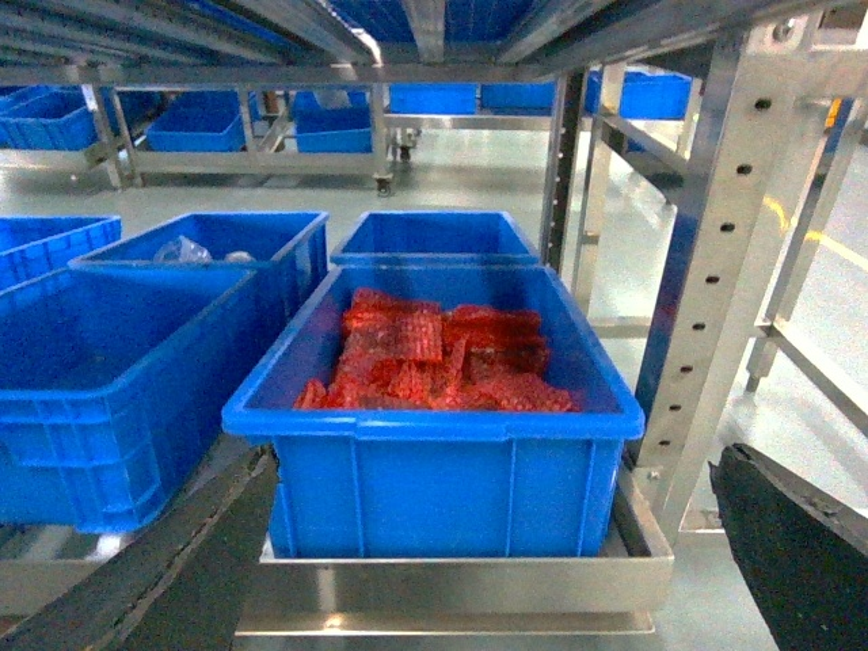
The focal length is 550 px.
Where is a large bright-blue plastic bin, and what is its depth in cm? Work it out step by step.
Location: (377, 484)
Opposite edges: (224, 411), (640, 411)
Apparent size = 640 − 224 = 416 px
True size ≈ 34.4 cm
Depth = focal length × true size ÷ apparent size = 550 × 34.4 ÷ 416 = 45.5 cm
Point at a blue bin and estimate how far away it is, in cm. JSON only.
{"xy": [396, 238], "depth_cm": 130.1}
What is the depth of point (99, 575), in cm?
6.7
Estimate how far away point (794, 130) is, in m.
0.422
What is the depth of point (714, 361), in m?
0.547
